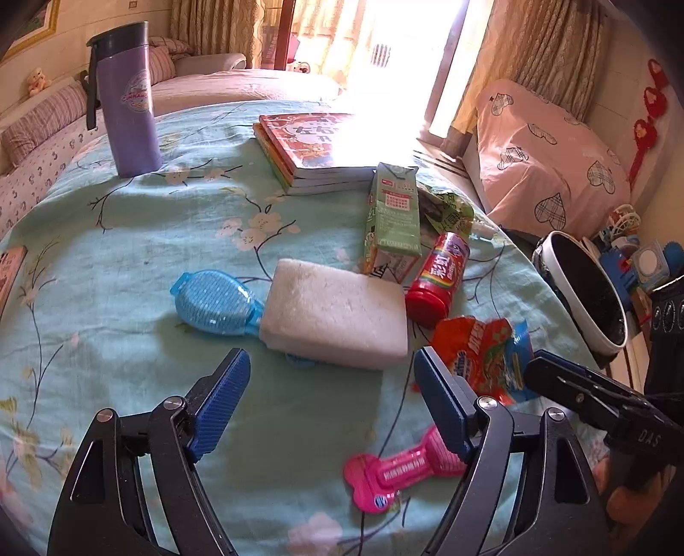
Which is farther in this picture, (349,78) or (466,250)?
(349,78)

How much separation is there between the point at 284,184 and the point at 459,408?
240mm

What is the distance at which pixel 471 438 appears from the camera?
0.062m

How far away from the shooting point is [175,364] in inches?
5.28

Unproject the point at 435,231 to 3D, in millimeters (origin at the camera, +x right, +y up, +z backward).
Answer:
(108, 50, -250)

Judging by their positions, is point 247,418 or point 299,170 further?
point 299,170

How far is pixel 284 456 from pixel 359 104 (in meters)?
3.049

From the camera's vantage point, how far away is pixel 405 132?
1.979m

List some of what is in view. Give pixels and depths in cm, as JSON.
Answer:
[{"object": "green carton", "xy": [391, 223], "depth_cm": 17.2}, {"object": "white sponge", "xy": [338, 317], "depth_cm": 13.7}, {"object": "table", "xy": [107, 240], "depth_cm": 18.0}]

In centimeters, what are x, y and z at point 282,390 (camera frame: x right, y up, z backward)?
(-2.6, -6.2, -13.8)

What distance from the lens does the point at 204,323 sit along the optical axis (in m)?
0.145

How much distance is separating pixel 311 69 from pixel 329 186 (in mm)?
3511

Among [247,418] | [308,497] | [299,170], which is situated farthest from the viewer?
[299,170]

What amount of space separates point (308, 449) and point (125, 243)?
0.220 meters

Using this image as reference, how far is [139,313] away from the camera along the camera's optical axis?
0.148 metres

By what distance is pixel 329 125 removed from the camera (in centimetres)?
32.3

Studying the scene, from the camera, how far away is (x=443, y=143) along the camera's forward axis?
5.781 feet

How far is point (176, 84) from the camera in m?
1.144
